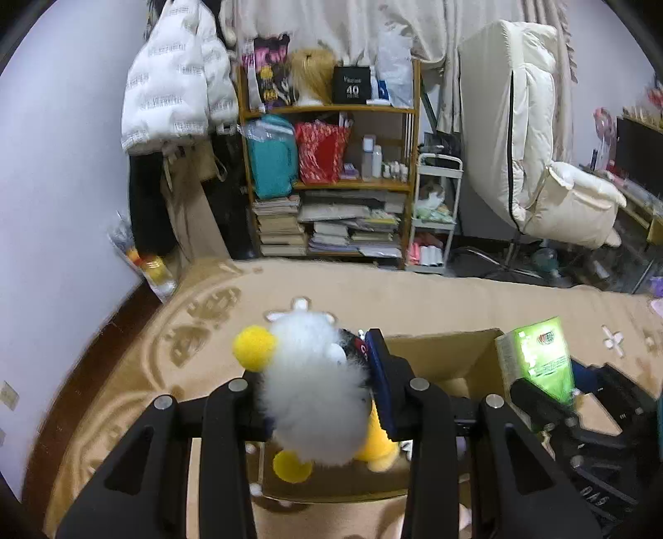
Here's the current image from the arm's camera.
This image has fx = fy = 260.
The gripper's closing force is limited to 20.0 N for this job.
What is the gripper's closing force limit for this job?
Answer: The closing force limit is 20.0 N.
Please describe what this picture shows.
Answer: A robot gripper holds a fluffy white toy over an open cardboard box on a beige blanket, with a shelf, hanging clothes and a white chair in the background.
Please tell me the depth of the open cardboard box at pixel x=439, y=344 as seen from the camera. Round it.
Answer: approximately 24 centimetres
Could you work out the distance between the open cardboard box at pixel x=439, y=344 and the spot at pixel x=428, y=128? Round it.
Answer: approximately 117 centimetres
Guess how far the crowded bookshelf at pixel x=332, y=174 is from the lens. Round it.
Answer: approximately 98 centimetres
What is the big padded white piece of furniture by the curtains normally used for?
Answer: Sitting on
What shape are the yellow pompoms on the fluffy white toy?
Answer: The yellow pompoms are round, like balls.
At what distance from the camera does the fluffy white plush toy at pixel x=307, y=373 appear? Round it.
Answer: approximately 9 centimetres
